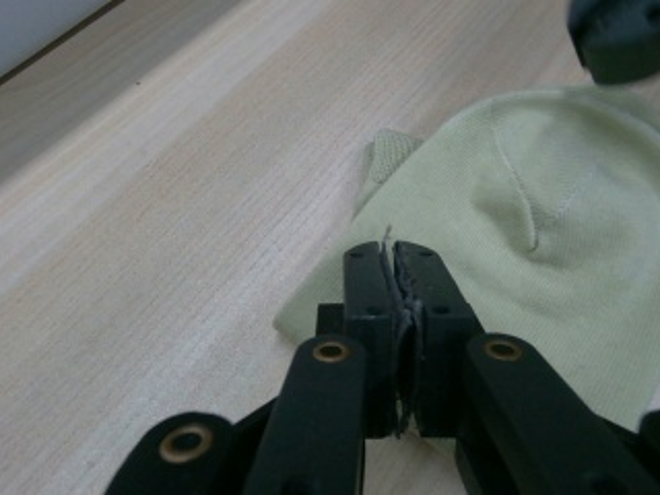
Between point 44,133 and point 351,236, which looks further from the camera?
point 44,133

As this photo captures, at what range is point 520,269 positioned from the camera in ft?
0.374

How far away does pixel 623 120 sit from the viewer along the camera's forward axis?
0.413 feet

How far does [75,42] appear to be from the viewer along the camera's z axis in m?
0.156

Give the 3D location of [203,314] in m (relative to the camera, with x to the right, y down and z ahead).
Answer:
(-0.033, 0.018, 0.120)

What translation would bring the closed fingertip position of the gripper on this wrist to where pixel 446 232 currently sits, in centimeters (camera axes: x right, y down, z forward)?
(1.5, -1.2, 0.4)

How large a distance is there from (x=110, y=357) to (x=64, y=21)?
0.110 m

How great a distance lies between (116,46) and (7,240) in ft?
0.243

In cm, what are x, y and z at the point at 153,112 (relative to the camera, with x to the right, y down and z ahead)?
(-5.6, -4.3, 14.5)

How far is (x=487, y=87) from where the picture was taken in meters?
0.151

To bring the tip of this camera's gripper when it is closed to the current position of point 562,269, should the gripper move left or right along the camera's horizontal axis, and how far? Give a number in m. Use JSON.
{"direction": "right", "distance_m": 0.045}

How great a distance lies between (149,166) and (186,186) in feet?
0.045

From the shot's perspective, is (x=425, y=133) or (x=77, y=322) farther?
(x=425, y=133)

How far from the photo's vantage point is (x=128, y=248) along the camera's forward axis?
127 mm

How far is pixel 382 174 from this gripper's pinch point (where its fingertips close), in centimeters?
3.7

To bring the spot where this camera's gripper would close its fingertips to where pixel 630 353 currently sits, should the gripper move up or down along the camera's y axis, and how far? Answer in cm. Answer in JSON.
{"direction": "down", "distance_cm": 1.9}

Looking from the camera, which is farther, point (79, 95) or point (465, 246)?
point (79, 95)

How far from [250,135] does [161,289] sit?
55 mm

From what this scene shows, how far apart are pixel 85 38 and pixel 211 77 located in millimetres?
47

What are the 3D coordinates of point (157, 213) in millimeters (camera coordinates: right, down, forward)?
(-50, -10, 132)

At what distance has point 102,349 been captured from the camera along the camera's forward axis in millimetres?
117

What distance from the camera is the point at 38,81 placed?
150mm

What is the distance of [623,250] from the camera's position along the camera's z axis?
0.373 ft

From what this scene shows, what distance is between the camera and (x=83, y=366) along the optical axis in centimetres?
11.5

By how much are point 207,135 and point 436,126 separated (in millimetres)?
73
